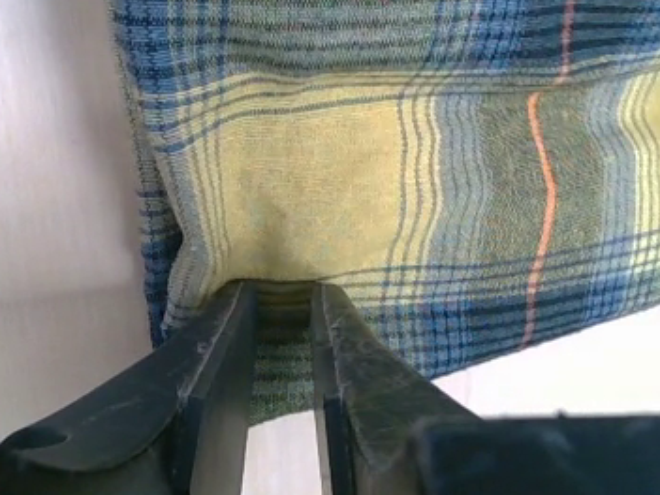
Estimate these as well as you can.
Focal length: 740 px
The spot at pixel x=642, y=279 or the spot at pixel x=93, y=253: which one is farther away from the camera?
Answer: the spot at pixel x=642, y=279
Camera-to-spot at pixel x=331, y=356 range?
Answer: about 9.8 centimetres
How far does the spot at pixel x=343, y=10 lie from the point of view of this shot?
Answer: about 12.3 centimetres
